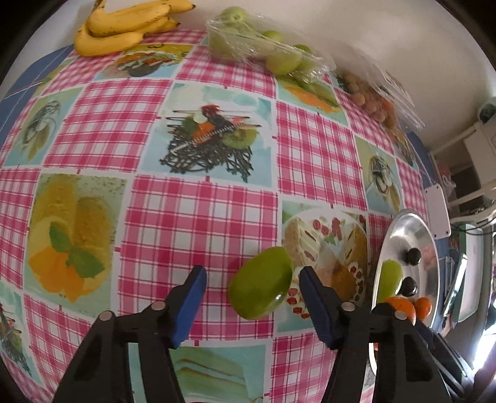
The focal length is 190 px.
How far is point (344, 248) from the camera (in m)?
0.17
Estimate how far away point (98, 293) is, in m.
0.10
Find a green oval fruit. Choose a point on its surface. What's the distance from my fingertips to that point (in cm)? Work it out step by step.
Where the fingertips would meet: at (250, 267), depth: about 13.1 cm
Green oval fruit: at (259, 286), depth: about 11.0 cm
Forward = object depth - fingertip depth = 11.0 - 13.1 = -2.1 cm
Right of the fingertips: about 0.5 cm
Down from the fingertips: about 0.6 cm
Straight-line distance = sqrt(forward^2 + right^2 + down^2) = sqrt((-2.1)^2 + 0.5^2 + 0.6^2) = 2.2 cm
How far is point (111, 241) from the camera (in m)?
0.11
